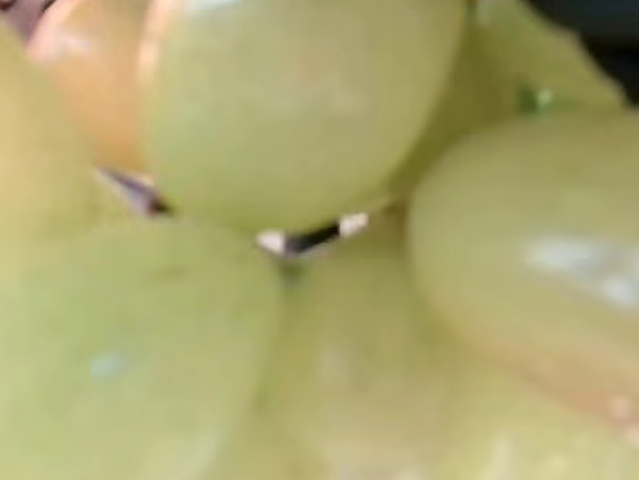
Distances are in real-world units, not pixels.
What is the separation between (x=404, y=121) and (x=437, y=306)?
25mm

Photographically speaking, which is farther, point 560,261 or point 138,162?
point 138,162

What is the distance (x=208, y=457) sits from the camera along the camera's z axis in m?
0.081

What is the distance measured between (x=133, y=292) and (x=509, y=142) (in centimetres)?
5.3

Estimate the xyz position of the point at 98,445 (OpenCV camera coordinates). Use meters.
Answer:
(-0.026, 0.024, 0.073)

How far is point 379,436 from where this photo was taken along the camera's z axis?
8.6 centimetres

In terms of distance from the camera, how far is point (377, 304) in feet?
0.293

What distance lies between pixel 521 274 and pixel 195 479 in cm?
4.9

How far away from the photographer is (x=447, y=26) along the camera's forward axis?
0.078 meters

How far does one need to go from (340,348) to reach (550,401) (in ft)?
0.097

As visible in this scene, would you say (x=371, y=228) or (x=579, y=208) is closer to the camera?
(x=579, y=208)

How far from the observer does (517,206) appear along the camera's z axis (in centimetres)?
7.3

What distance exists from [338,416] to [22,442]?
0.129ft

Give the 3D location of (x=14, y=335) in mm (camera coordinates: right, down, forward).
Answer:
(-36, 11, 75)

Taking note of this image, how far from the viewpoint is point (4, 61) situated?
0.080 meters

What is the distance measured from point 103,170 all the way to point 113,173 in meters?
0.010

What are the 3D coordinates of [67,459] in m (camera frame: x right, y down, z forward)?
(-0.029, 0.025, 0.071)

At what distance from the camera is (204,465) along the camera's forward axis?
0.080m

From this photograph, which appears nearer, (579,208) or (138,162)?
(579,208)

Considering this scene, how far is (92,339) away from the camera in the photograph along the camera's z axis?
2.99 inches

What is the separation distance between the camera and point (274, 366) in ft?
0.288
